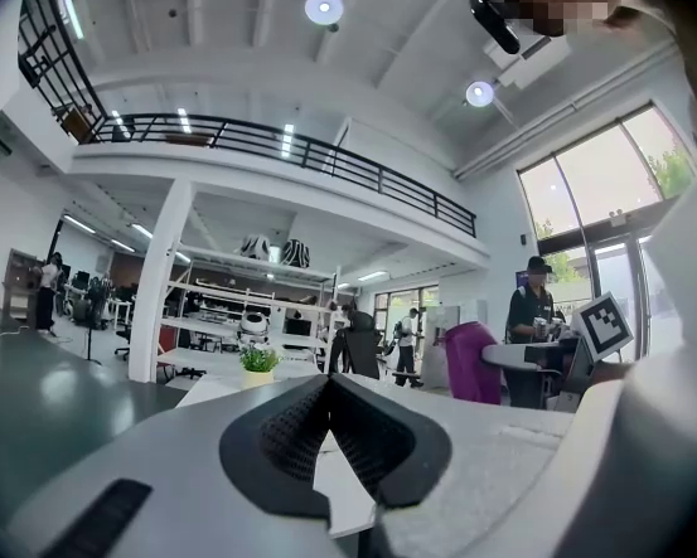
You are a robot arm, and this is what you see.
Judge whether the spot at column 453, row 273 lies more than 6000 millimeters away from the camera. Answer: Nope
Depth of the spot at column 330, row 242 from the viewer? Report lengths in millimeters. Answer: Approximately 3644 millimeters
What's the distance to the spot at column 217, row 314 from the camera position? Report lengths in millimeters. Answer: Approximately 4872 millimeters
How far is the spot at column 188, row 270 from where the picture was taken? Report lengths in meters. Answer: Approximately 2.021 meters
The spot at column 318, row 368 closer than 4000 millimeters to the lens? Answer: Yep
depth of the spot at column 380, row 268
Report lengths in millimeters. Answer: Approximately 4792 millimeters
